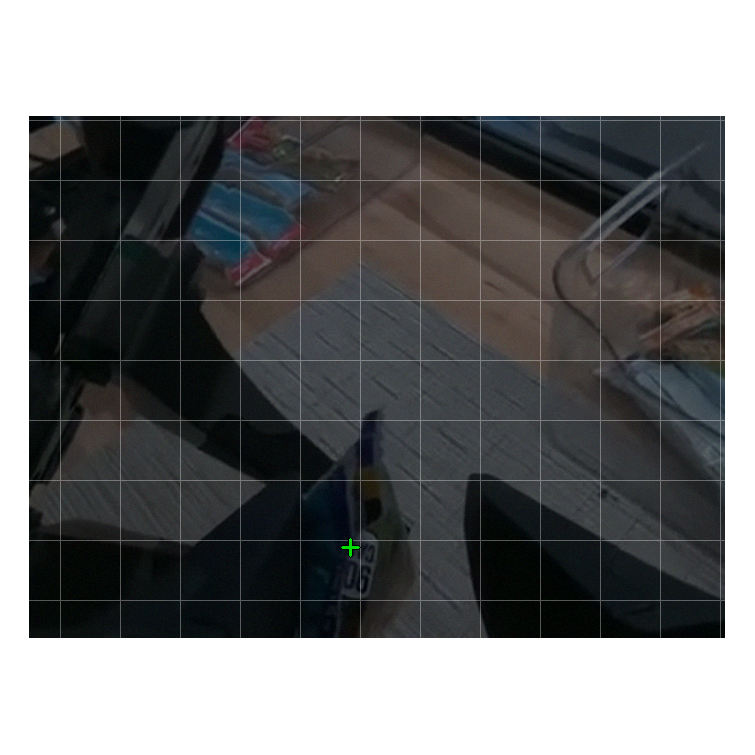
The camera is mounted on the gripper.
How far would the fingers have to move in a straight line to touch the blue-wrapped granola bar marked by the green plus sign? About 17 millimetres.
